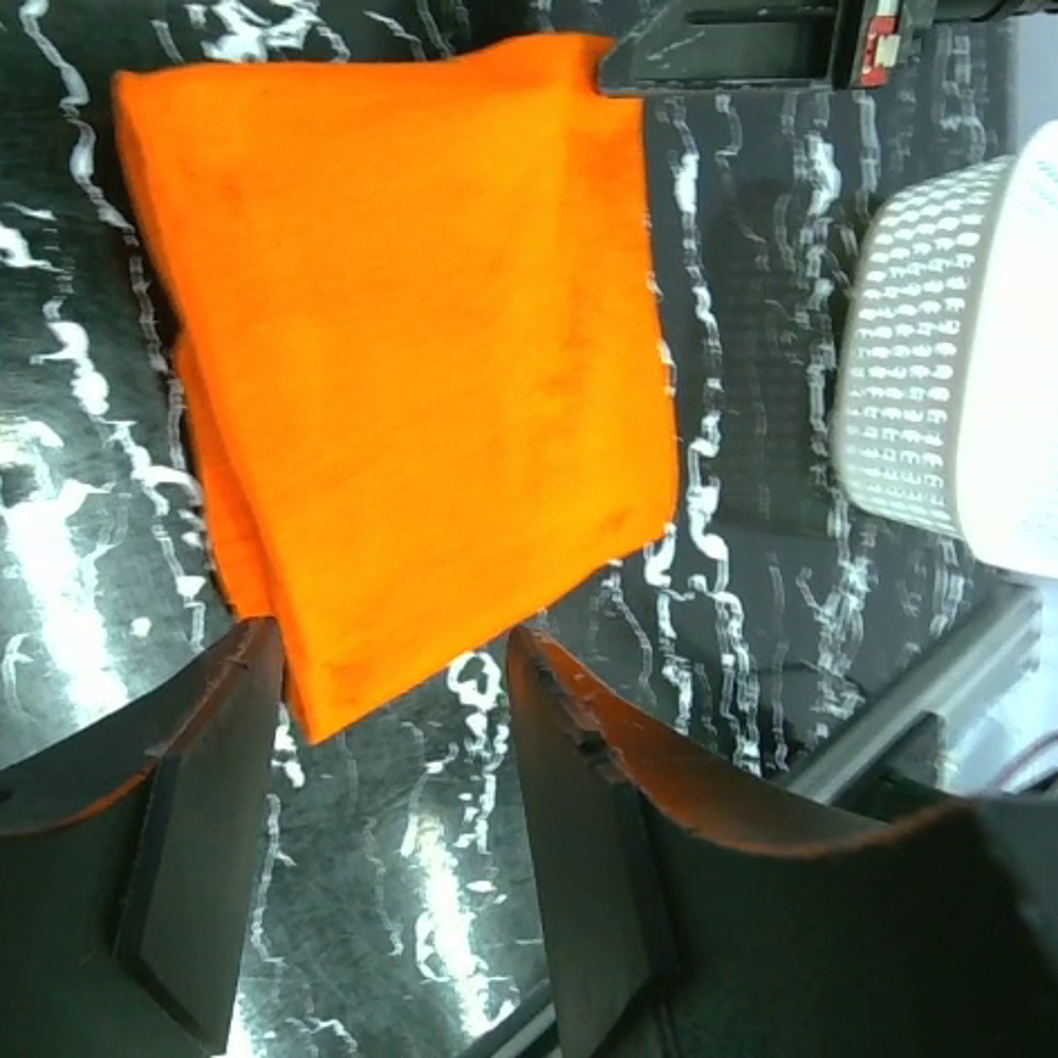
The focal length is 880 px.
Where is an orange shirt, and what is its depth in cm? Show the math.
Pixel: (402, 364)
Opposite edges: (373, 64), (437, 670)
Span in the image = √((437 − 373)² + (670 − 64)²) = 609 px
Physical span ≈ 20.6 cm
Distance = focal length × physical span / span in the image = 880 × 20.6 / 609 = 29.8 cm
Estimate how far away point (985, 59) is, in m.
0.580
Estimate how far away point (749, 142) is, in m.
0.439
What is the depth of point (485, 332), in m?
0.311
